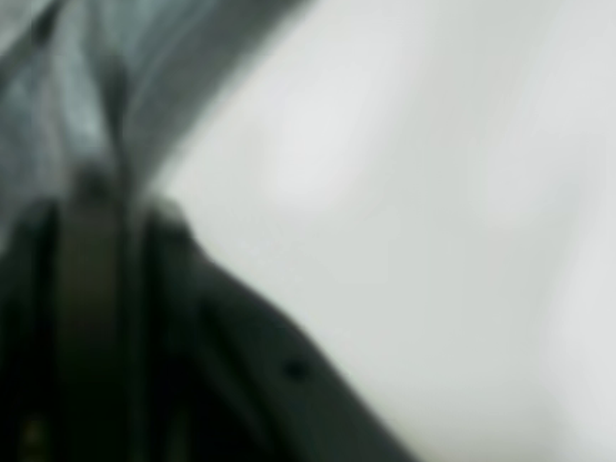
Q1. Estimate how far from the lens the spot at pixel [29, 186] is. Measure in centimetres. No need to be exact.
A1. approximately 11 cm

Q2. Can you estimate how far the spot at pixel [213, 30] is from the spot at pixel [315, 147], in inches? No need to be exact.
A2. approximately 1 in

